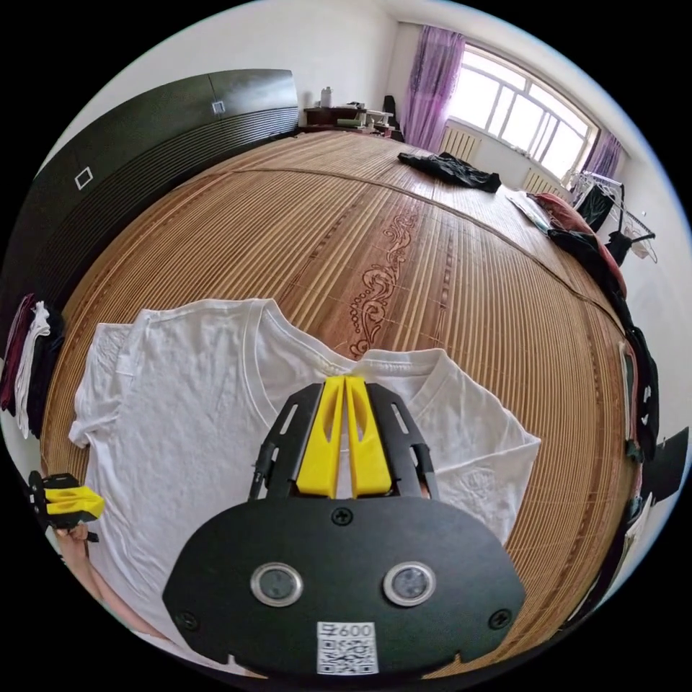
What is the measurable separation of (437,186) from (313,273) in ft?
2.191

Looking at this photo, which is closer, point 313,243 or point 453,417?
point 453,417

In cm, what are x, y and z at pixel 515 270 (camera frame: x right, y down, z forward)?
(44.3, -22.0, 39.6)

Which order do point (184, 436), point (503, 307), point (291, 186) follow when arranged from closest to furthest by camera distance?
point (184, 436) → point (503, 307) → point (291, 186)

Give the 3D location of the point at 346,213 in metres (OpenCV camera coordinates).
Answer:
(-0.001, -0.333, 0.411)

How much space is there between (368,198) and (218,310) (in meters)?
0.464

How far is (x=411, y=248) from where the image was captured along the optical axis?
14.81 inches

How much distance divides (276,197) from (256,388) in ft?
1.682

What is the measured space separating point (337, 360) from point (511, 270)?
0.508 metres

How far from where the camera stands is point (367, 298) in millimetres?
317

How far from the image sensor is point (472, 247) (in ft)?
1.331

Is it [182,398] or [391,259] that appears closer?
[182,398]

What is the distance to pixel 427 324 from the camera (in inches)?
12.12

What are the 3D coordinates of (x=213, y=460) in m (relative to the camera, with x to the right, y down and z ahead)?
(-0.176, 0.140, 0.210)

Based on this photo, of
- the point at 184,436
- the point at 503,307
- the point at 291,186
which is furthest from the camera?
the point at 291,186

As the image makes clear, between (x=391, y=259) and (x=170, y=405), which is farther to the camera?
(x=391, y=259)

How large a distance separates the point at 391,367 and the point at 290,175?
693 mm

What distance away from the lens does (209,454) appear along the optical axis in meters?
0.212

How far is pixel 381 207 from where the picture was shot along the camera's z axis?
432 millimetres

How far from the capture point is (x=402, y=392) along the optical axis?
0.260m

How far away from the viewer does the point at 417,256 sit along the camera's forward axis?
1.205 feet

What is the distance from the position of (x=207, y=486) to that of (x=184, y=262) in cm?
44.1

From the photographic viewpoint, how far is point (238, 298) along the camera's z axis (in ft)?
1.011
